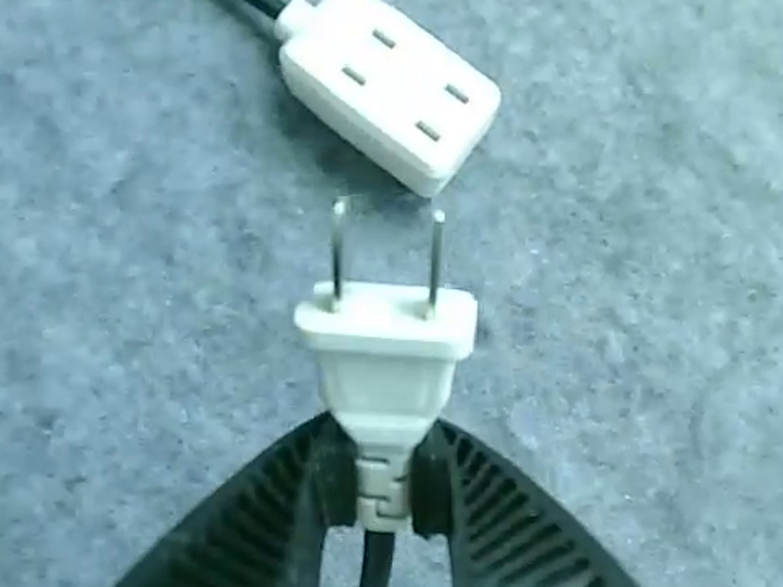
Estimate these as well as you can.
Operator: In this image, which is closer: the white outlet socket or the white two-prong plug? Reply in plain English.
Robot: The white two-prong plug is closer.
